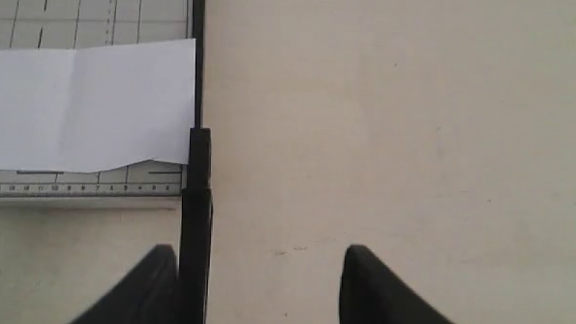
Does the small grey cutter board @ (83, 7) lie to the right of the gripper in the frame? Return a boolean. false
Does the paper @ (74, 104) show up to the left of the hand in the frame? Return a boolean. true
In the image, going from the paper @ (74, 104) to the small grey cutter board @ (83, 7), is the direction up or down? up
